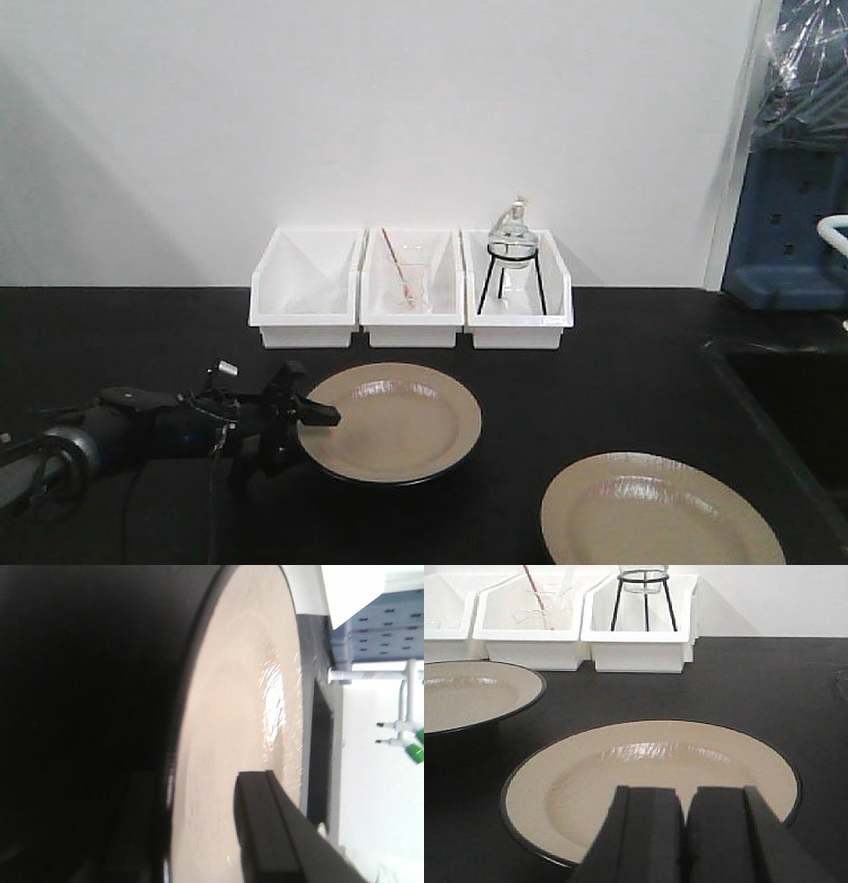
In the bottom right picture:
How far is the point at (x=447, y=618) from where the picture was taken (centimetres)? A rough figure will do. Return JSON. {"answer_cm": 101}
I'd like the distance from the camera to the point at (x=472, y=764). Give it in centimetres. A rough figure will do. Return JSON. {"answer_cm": 58}
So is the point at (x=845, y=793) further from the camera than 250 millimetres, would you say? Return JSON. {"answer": true}
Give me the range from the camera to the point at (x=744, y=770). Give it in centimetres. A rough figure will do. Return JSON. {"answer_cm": 45}
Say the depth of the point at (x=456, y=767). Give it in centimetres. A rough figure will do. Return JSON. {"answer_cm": 57}
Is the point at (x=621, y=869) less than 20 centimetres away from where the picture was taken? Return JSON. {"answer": true}
